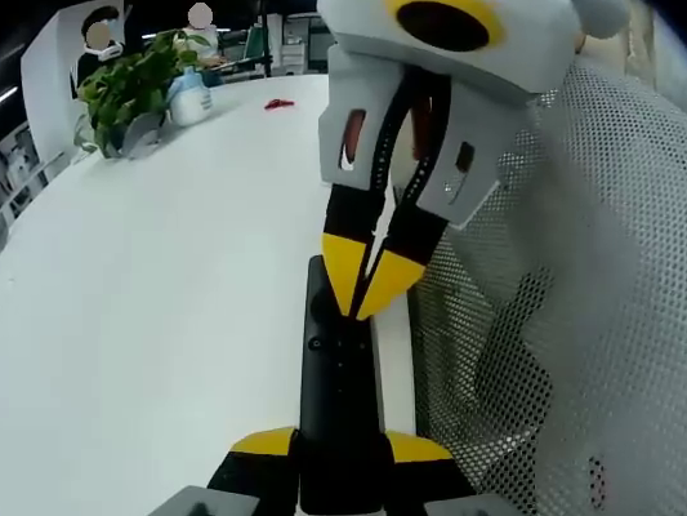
For this image, is the spot at x=174, y=489 less than 4 centimeters away from the camera? True or false? false
For this image, is the spot at x=192, y=360 less than 9.1 centimeters away from the camera? True or false? false
For this image, is the spot at x=319, y=381 less than 20 centimeters away from the camera? True or false? true
For this image, is the spot at x=264, y=200 less than 50 centimeters away from the camera? True or false? true
For this image, is the spot at x=196, y=470 less than 20 centimeters away from the camera? True or false? true
For this image, is the spot at x=152, y=177 less than 50 centimeters away from the camera? True or false? true
how far away is the spot at x=319, y=381 from the spot at x=174, y=489
Reply in plain English. Around 10.9 centimeters, point to point.
